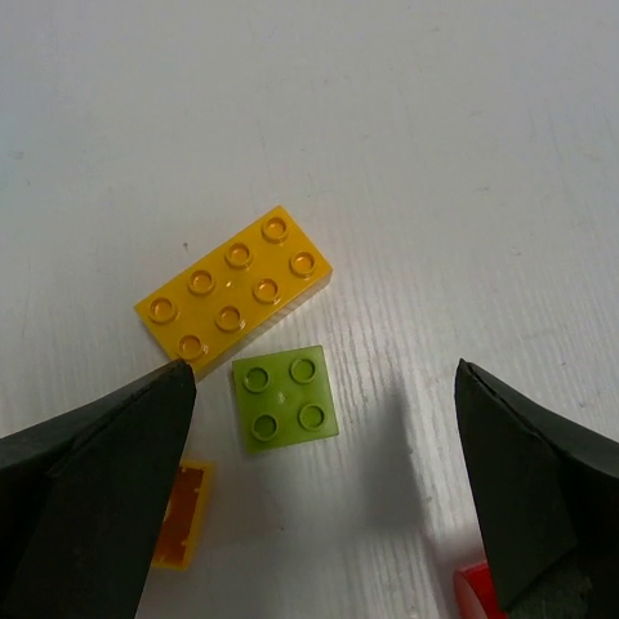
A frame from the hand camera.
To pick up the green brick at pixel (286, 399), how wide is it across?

3.2 centimetres

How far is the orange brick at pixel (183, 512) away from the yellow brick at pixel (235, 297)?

7.1 centimetres

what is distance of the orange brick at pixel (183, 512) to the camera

15.6 centimetres

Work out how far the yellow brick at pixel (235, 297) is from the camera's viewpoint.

17.4 centimetres

